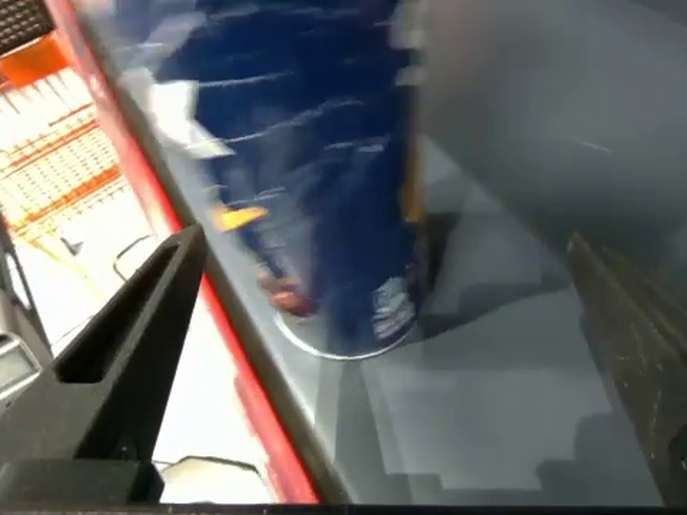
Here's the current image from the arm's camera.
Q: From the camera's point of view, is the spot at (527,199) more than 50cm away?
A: no
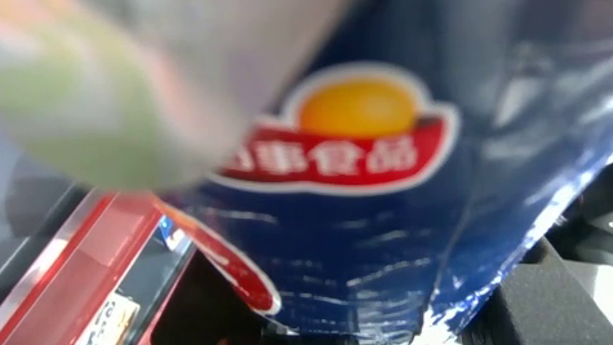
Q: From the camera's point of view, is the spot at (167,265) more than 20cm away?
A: yes
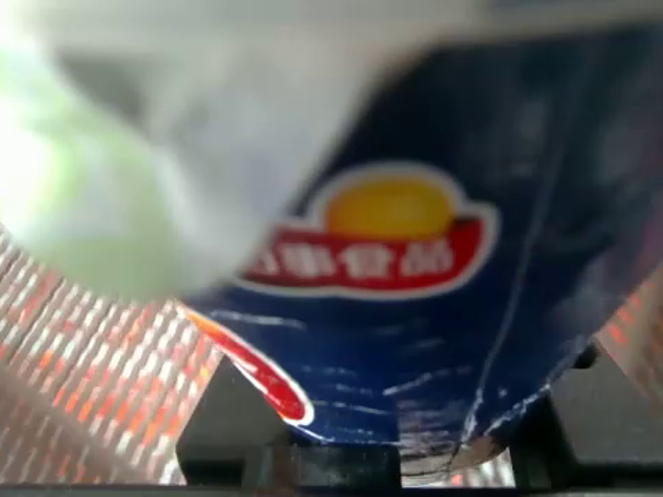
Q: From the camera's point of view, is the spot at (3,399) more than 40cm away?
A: no
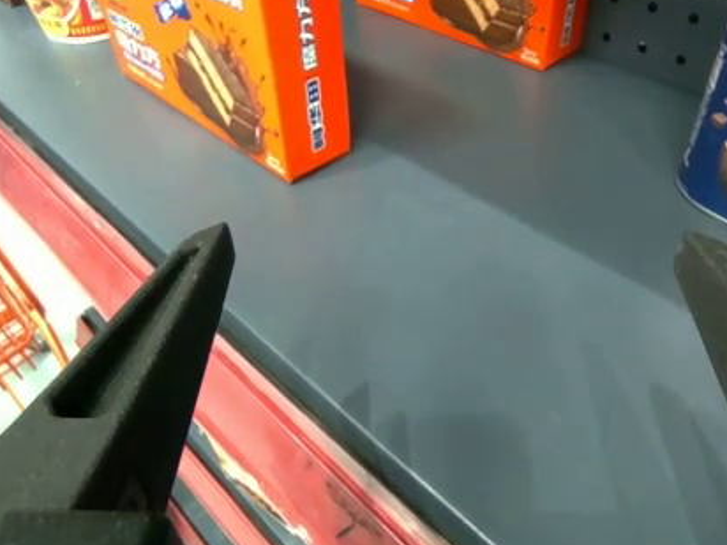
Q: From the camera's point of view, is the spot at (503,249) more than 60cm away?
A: no
